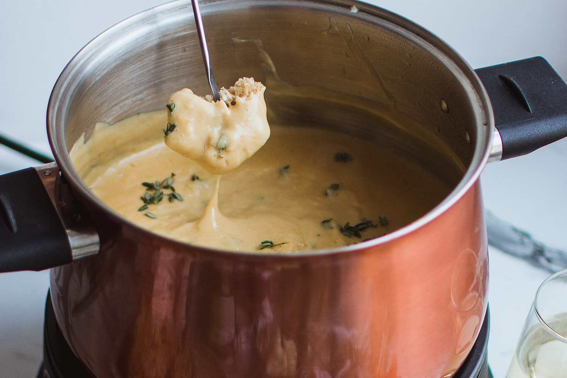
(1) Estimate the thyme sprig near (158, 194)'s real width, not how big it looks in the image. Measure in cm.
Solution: Around 1.3 centimetres across.
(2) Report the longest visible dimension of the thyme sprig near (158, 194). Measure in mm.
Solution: Probably 21 millimetres.
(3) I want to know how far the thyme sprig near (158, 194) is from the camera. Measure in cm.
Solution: 36.1 centimetres from the camera.
